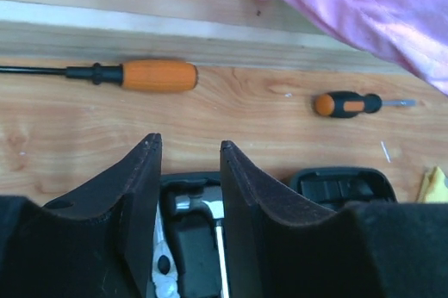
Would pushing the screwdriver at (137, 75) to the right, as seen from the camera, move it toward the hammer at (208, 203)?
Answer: yes
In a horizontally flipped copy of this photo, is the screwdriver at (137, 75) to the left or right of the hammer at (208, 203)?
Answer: right
